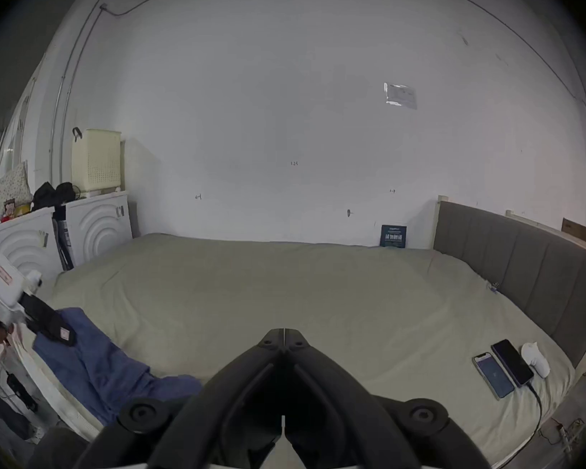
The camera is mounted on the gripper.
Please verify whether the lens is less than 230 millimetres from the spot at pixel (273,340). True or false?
true

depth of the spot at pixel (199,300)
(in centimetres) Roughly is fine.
approximately 56 centimetres

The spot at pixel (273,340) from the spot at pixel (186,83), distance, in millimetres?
approximately 1674 millimetres

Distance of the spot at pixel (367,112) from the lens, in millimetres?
approximately 1042 millimetres

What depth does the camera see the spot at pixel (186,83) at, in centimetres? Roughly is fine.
approximately 107 centimetres

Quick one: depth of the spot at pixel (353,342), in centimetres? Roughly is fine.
approximately 42 centimetres

